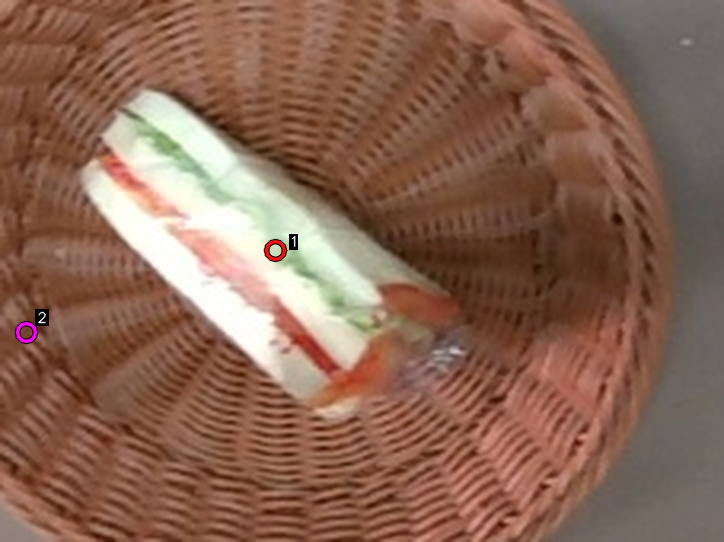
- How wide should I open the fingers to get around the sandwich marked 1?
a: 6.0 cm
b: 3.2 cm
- a
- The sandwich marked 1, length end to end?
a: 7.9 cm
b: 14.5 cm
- b
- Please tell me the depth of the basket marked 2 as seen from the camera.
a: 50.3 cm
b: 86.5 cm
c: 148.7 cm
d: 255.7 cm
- a
